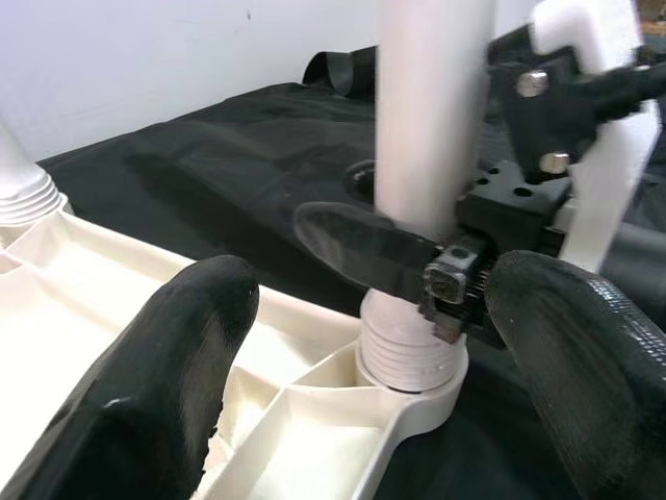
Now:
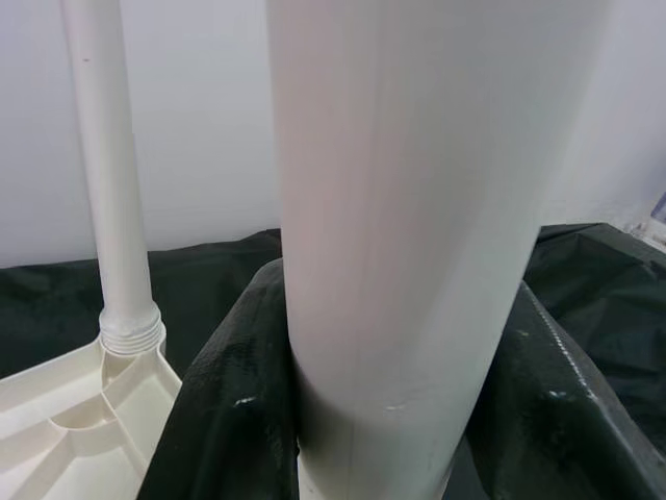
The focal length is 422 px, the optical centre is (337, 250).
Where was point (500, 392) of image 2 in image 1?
on the gripper
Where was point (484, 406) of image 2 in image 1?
on the gripper
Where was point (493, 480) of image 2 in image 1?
on the gripper
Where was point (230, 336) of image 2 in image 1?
on the gripper
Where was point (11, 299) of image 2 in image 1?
out of view
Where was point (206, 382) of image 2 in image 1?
on the gripper
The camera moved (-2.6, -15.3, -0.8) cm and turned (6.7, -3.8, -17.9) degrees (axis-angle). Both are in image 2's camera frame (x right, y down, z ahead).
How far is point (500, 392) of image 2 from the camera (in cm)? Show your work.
Match in image 1: it moves with the camera, so can't triangulate
Depth ≈ 6.0 cm
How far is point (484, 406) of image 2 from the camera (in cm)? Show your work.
Match in image 1: it moves with the camera, so can't triangulate
Depth ≈ 6.3 cm
